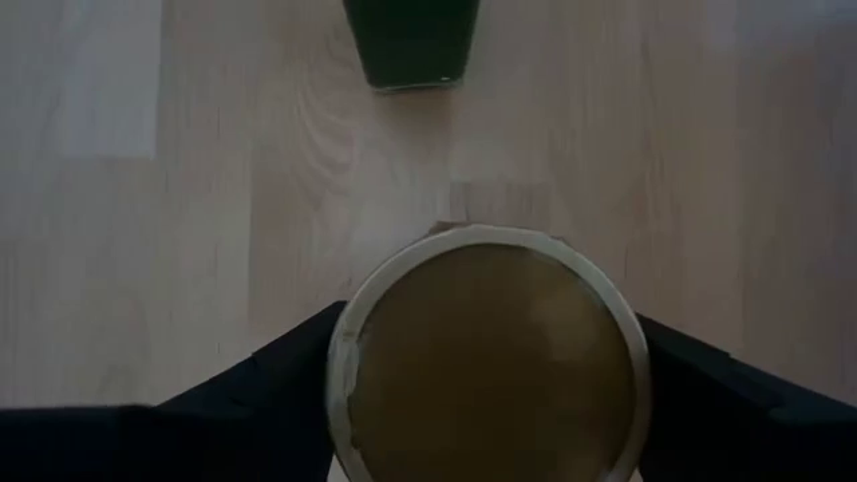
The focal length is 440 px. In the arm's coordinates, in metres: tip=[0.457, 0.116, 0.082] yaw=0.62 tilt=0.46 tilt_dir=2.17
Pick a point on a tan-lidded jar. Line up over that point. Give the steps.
Tan-lidded jar: pixel (489, 355)
Spot straight below the gripper: (474, 316)
Offset right in the image ≈ 0.000 m
Offset up in the image ≈ -0.006 m
Image right, in the arm's axes = (cos(yaw), sin(yaw)) = (cos(0.62), sin(0.62)) = (0.814, 0.581)
Image up, in the arm's axes = (-sin(yaw), cos(yaw)) = (-0.581, 0.814)
Move = offset right × image right + offset up × image up = 0.000 × (0.814, 0.581) + (-0.006) × (-0.581, 0.814) = (0.003, -0.005) m
Target = tip + move = (0.457, 0.116) + (0.003, -0.005) = (0.460, 0.111) m
Length of the move = √(0.003² + (-0.005)²) = 0.006 m
Lined up before the move (within 0.02 m)? 0.006 < 0.02, so yes
